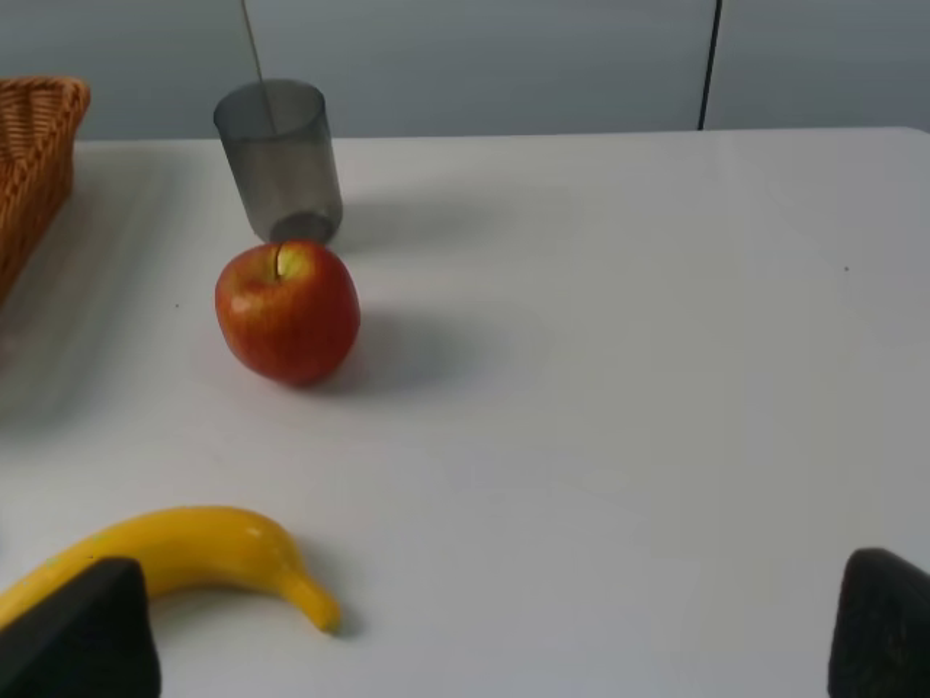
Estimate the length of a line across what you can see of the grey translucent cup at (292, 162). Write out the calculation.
True size ~ 6.3 cm
Opposite edges: (234, 175), (332, 154)
Size in pixels = sqrt((332 - 234)**2 + (175 - 154)**2) = 100 px
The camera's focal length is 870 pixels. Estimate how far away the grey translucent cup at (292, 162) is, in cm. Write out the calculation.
Distance from the camera = focal length * true size / size in pixels = 870 * 6.3 / 100 = 54.8 cm
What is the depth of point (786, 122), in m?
0.868
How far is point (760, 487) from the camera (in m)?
0.443
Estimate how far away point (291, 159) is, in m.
0.546
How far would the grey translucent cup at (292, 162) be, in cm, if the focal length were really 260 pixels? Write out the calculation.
Distance from the camera = focal length * true size / size in pixels = 260 * 6.3 / 100 = 16.4 cm
